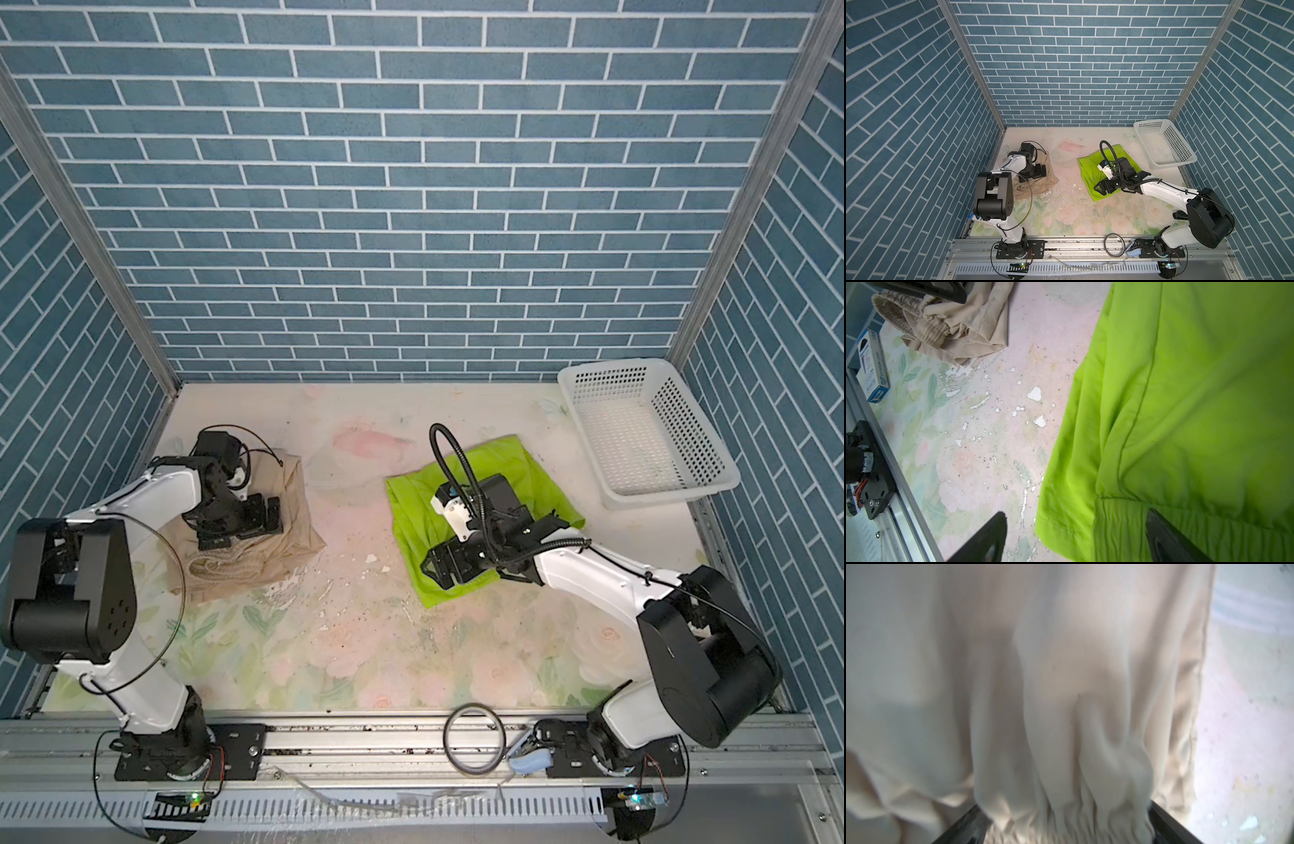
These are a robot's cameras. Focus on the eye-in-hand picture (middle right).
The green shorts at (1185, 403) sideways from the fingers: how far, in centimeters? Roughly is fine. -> right by 9
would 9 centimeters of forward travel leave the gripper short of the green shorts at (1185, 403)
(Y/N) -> N.
